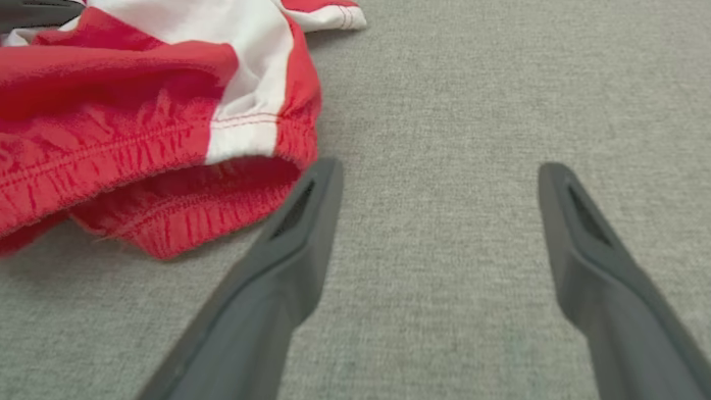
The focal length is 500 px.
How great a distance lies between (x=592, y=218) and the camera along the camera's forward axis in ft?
0.279

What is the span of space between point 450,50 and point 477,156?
79 millimetres

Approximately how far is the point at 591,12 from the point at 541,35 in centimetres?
3.9

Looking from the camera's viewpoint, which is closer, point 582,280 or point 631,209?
point 582,280

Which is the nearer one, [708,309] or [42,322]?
[708,309]

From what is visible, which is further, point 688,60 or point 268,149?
point 688,60

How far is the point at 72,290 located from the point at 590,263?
163mm

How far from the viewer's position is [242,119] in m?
0.165

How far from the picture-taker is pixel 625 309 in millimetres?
70

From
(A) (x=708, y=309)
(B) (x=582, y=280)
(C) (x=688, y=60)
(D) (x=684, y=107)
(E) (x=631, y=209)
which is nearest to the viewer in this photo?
(B) (x=582, y=280)

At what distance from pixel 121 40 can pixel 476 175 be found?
0.142 m

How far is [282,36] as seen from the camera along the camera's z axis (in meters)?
0.187

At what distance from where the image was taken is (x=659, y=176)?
0.160 m

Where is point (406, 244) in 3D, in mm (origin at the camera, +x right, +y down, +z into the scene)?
(17, 14, 163)

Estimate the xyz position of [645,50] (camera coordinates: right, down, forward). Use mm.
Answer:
(137, -71, 213)

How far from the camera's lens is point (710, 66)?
19.6cm

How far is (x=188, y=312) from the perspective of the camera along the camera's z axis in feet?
0.537

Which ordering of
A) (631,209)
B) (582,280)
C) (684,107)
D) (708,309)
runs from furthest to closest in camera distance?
(684,107) > (631,209) > (708,309) > (582,280)

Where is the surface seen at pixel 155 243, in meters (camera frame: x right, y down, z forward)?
(-0.061, 0.013, 0.170)

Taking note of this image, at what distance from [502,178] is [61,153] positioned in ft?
0.454

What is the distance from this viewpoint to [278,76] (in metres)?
0.176

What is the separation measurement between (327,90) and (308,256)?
156mm

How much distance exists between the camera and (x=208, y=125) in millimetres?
163
